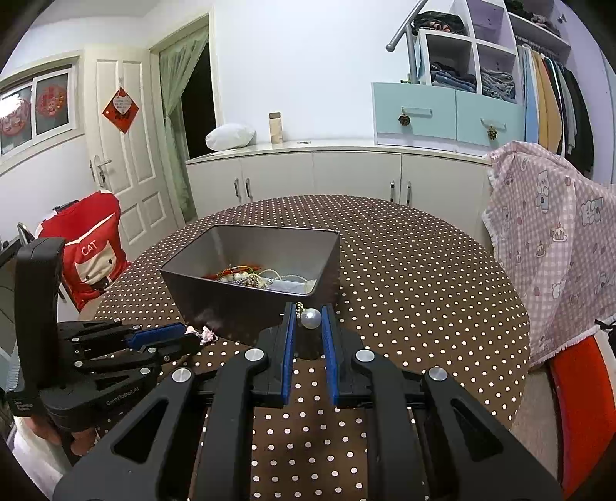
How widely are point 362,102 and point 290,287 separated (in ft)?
4.251

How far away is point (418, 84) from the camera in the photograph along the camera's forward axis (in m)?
0.728

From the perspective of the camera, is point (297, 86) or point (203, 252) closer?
point (203, 252)

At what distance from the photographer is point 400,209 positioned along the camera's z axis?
1.369 feet

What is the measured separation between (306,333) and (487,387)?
0.150 m

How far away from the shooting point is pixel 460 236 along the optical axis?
31.4 cm

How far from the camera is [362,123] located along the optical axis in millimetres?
1202

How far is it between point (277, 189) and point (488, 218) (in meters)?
0.960

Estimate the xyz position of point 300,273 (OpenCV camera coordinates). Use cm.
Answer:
(-0.7, 2.2, 24.7)

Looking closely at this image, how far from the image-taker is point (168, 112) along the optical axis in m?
1.699

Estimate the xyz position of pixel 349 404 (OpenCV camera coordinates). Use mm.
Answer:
(13, 47, 62)

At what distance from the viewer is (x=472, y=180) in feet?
2.516

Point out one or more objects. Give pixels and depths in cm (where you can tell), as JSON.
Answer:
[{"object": "round table", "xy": [423, 278], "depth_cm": 24.5}, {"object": "charm", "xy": [208, 334], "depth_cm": 19.2}, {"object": "red-covered chair", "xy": [89, 258]}, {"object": "box", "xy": [230, 304], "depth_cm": 16.4}]

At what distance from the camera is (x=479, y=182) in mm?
756

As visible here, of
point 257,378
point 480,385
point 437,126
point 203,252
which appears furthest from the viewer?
point 437,126

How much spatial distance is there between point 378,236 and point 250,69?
154.7cm

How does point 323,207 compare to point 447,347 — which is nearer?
point 447,347

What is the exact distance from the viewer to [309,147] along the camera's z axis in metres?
0.939
